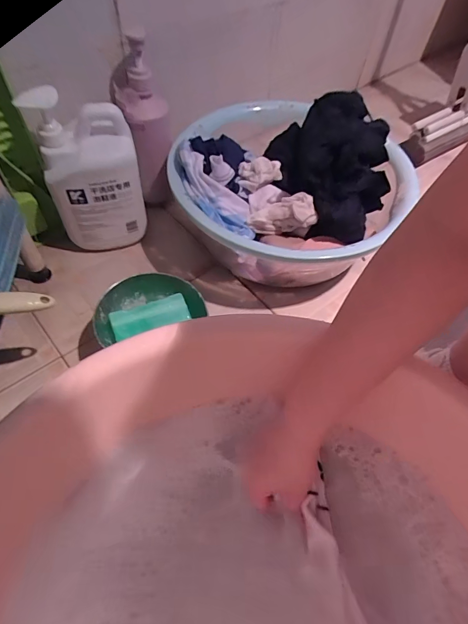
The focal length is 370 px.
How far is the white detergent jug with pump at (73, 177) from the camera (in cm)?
57.7
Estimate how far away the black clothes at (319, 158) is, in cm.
58.9
